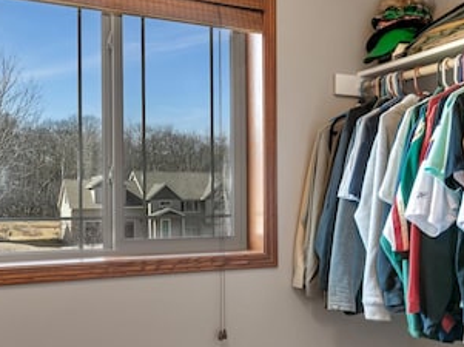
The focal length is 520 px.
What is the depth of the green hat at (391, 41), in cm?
218.2
